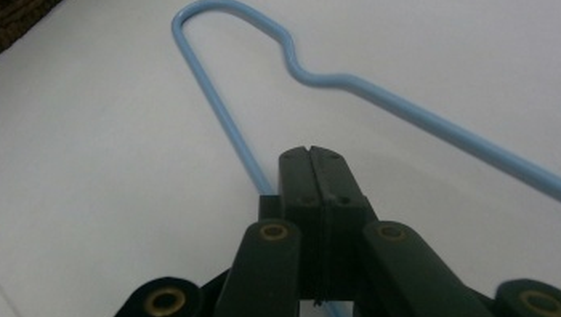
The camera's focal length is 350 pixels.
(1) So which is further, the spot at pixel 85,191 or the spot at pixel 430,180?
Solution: spot at pixel 85,191
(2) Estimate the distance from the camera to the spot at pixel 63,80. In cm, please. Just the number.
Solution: 16.1
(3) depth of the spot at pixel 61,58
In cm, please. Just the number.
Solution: 16.6
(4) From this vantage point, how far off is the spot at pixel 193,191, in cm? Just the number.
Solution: 13.0
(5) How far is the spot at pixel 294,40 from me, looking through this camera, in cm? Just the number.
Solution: 14.7
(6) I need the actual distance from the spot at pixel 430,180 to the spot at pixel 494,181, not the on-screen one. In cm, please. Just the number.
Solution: 1.9
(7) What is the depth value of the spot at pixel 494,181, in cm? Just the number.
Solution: 11.2
